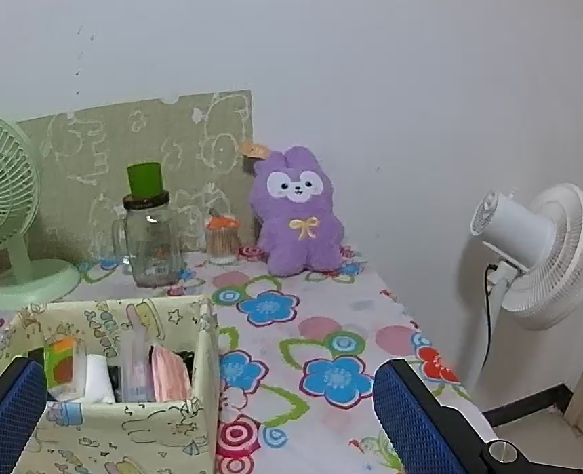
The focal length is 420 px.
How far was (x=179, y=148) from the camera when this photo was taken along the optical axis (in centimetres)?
70.1

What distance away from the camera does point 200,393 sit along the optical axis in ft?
0.85

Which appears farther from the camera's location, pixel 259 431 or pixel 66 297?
pixel 66 297

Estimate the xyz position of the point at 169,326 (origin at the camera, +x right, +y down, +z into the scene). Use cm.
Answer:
(-11.6, 8.7, 38.3)

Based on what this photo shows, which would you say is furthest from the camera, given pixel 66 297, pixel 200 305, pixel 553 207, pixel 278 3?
pixel 553 207

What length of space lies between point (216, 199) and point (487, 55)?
0.64m

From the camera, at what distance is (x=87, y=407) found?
0.24 m

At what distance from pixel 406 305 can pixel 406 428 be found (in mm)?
843

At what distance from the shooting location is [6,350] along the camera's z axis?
0.995ft

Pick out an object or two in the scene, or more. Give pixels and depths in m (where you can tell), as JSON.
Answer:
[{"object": "storage box", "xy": [138, 433], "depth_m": 0.248}, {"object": "cotton-swab jar", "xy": [223, 240], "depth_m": 0.681}, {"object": "glass mason jar", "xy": [152, 243]}]

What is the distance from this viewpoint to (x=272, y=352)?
0.46 meters

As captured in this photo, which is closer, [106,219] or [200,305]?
[200,305]

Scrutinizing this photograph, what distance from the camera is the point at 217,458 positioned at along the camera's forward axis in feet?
1.03

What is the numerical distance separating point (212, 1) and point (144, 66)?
0.17 metres

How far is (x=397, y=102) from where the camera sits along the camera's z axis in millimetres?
752

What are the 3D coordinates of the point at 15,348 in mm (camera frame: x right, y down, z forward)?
(-254, 107, 319)

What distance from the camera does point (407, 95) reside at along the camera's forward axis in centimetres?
75.1

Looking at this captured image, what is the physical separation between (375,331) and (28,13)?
2.498 feet
